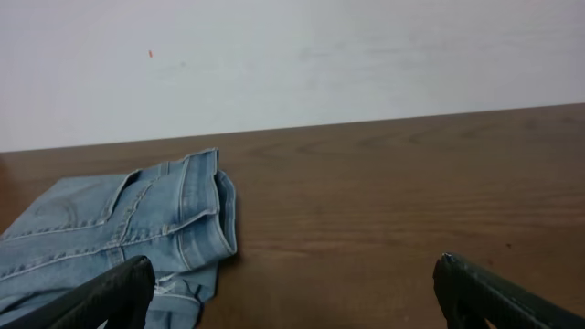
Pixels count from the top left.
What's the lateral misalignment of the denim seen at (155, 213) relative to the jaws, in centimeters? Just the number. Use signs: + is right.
-13.5
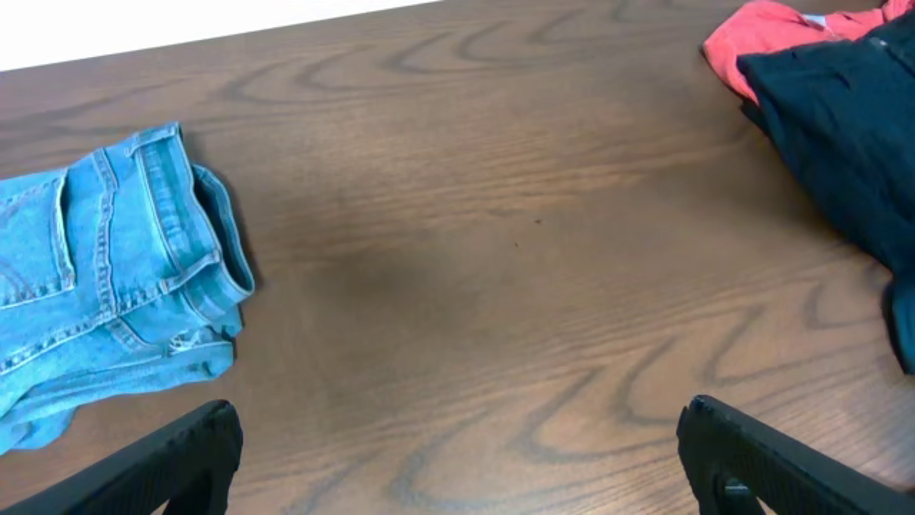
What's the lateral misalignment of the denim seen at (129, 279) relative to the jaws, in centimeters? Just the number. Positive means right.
-26.7
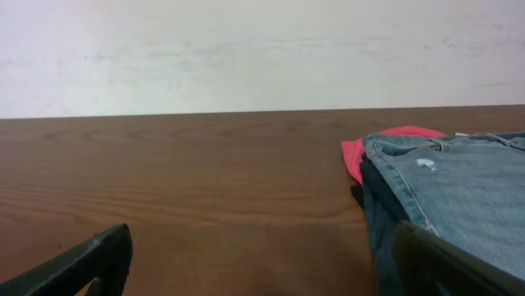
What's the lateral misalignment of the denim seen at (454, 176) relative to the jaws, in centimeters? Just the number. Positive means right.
+21.2
